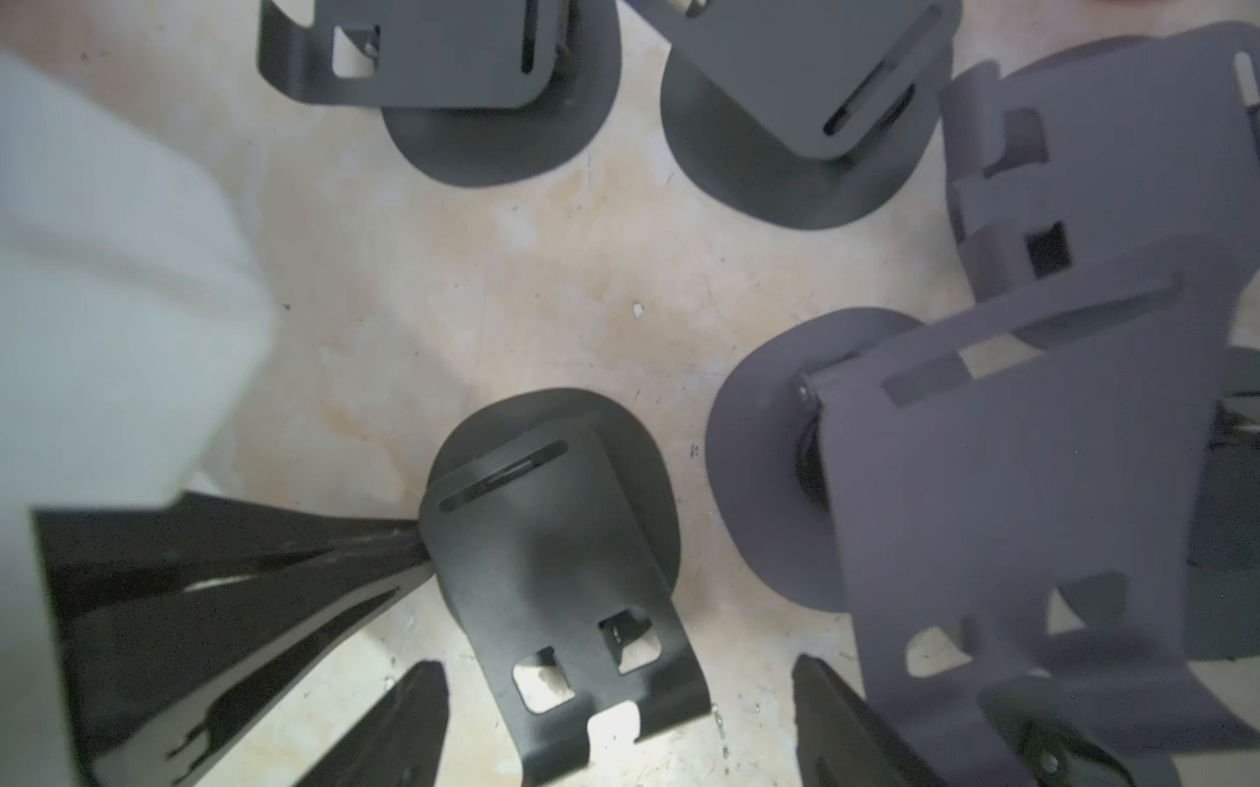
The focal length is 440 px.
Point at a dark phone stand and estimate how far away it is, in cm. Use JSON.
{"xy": [546, 532], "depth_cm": 12.5}
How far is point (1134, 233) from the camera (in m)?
0.110
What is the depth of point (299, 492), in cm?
15.1
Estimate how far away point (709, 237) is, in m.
0.139
